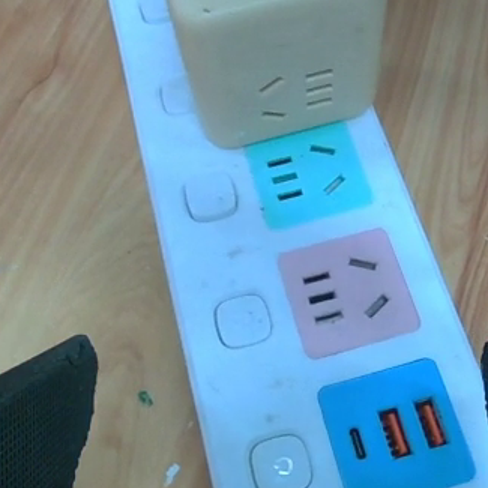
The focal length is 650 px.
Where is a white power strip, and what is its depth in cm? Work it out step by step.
Position in the image: (337, 389)
Opposite edges: (167, 273), (418, 219)
Size in the image = √((418 - 167)² + (273 - 219)²) = 257 px
Actual size ≈ 7.6 cm
Depth = focal length · actual size / size in the image = 650 · 7.6 / 257 = 19.2 cm
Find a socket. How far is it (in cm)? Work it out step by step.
Position in the image: (398, 445)
Opposite edges: (334, 453), (455, 417)
Size in the image = √((455 - 334)² + (453 - 417)²) = 126 px
Actual size ≈ 3.3 cm
Depth = focal length · actual size / size in the image = 650 · 3.3 / 126 = 17.0 cm
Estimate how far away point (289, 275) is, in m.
0.189
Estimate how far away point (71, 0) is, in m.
0.279
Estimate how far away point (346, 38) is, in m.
0.173
